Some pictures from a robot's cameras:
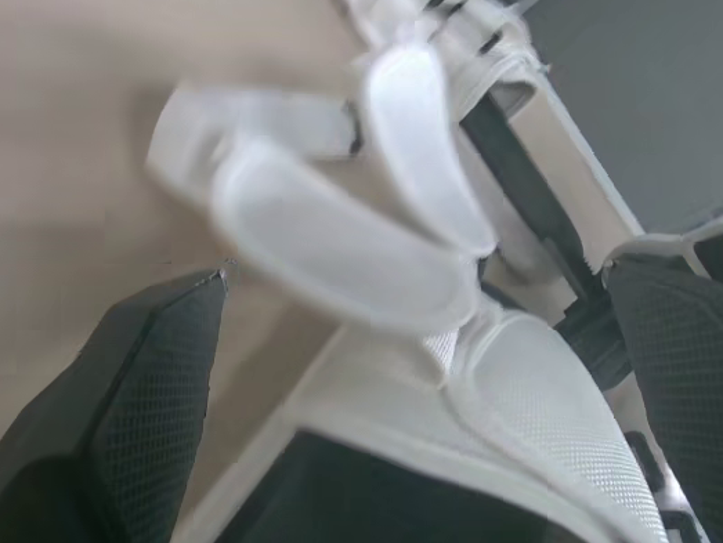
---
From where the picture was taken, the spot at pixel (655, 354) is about 8 centimetres away.
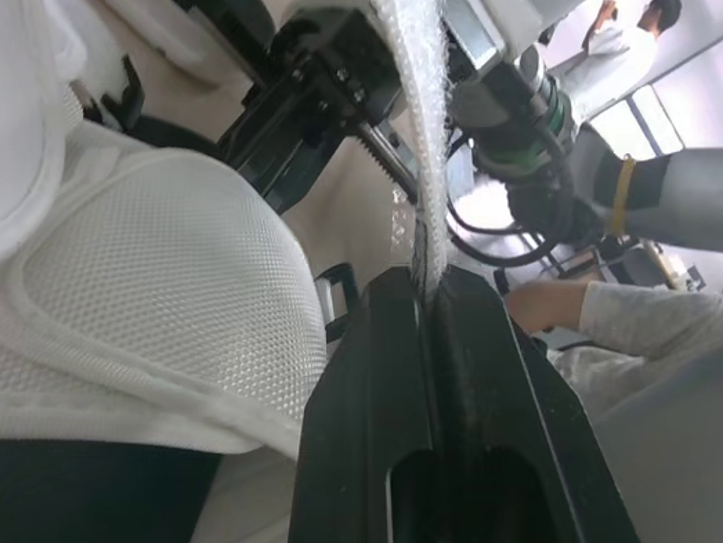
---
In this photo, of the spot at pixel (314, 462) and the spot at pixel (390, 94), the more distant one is the spot at pixel (390, 94).
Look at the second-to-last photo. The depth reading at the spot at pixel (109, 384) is 6 centimetres.
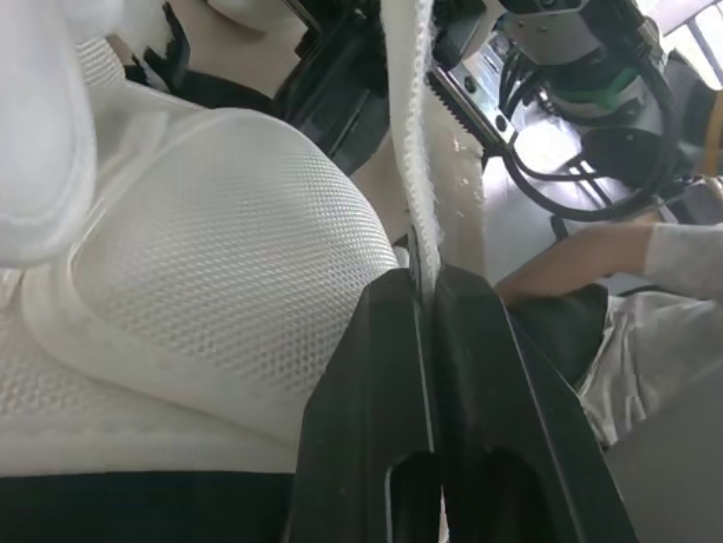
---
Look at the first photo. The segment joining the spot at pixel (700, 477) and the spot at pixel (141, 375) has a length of 7 centimetres.
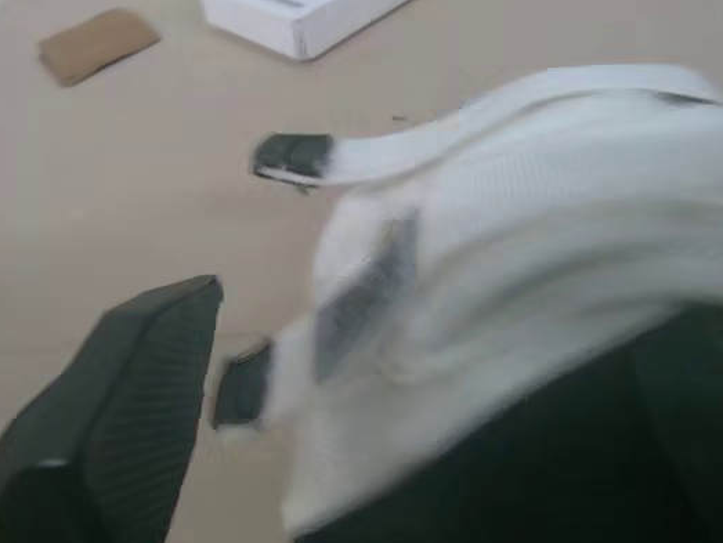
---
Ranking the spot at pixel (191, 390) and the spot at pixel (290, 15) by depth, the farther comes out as the spot at pixel (290, 15).
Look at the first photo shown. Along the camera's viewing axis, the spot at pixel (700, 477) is 7 centimetres out.
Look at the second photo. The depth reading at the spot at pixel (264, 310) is 13 centimetres.
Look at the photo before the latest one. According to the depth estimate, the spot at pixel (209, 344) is 8 centimetres from the camera.
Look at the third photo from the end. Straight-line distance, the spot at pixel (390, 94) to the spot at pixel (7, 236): 15 centimetres.
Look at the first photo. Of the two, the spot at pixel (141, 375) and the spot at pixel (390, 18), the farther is the spot at pixel (390, 18).
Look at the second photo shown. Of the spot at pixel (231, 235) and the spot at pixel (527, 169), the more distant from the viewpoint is the spot at pixel (527, 169).
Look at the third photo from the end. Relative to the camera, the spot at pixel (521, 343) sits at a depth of 7 centimetres.
